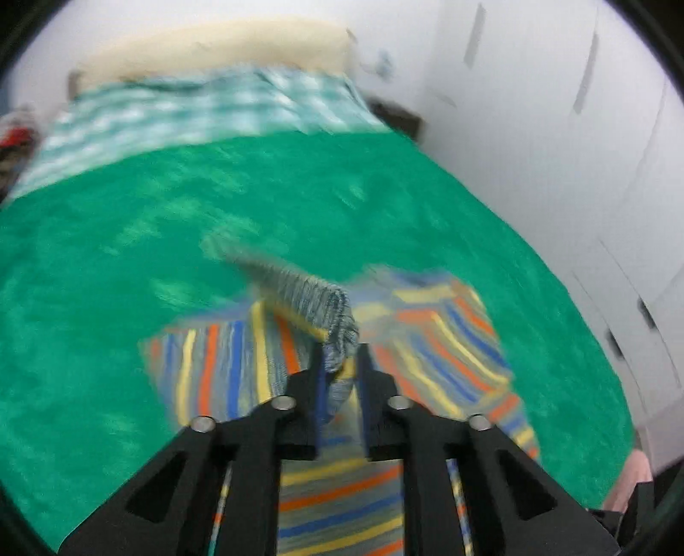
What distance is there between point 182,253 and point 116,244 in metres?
0.149

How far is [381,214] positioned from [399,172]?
22.8 centimetres

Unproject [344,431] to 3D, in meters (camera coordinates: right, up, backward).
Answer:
(0.005, -0.138, -0.220)

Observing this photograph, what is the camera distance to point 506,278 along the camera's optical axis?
396mm

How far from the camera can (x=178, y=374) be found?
22.4 cm

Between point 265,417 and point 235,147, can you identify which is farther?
point 235,147

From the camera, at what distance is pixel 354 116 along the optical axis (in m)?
0.942

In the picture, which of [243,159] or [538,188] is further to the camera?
[538,188]

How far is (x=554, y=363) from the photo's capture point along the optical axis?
0.294 m

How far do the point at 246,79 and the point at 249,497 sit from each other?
139.4 centimetres

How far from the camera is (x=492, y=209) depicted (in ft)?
4.186

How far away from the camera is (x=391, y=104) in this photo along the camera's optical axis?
55.79 inches

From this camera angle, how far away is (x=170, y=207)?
402 millimetres

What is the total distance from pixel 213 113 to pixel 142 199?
0.646 meters

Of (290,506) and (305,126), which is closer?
(290,506)

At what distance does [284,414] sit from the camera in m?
0.069

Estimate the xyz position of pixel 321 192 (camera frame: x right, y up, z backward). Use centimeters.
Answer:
(-3.3, 17.3, -47.9)
